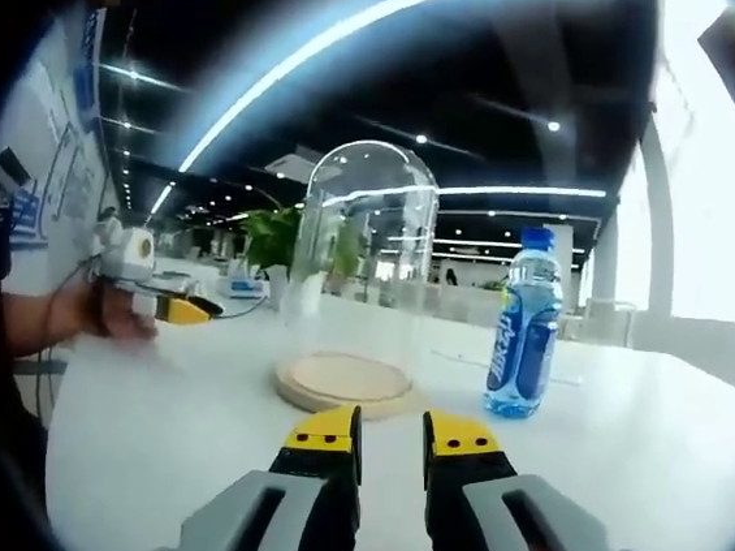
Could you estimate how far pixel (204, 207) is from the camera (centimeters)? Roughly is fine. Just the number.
468
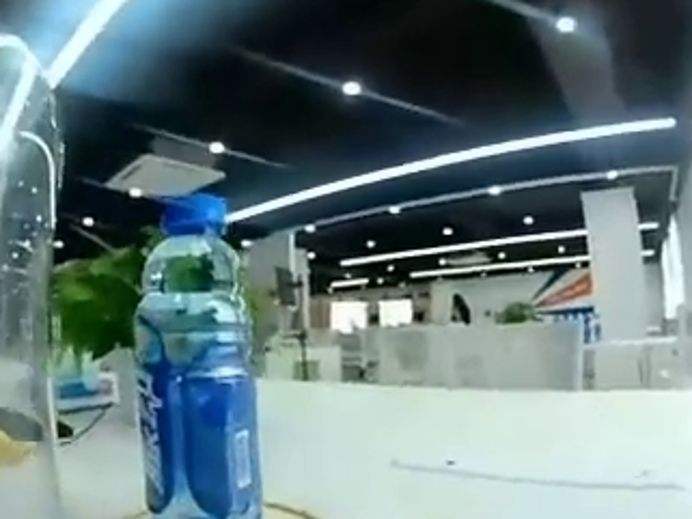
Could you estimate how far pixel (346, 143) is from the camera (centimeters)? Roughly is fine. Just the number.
410
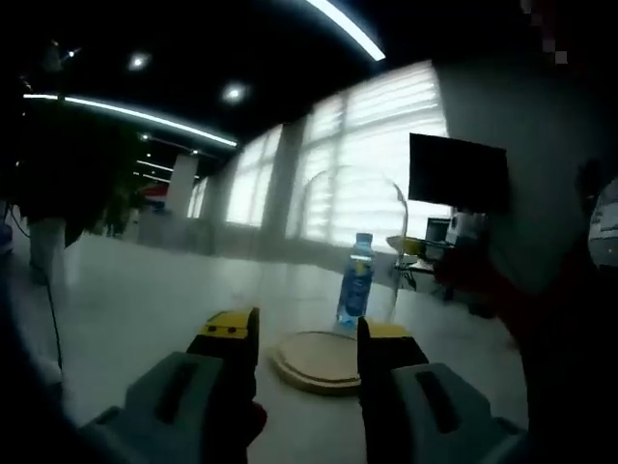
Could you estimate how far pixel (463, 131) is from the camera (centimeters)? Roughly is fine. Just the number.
113
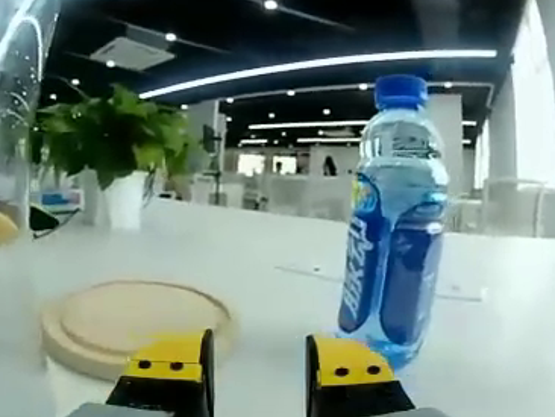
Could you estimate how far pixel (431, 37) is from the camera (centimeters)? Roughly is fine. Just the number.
314
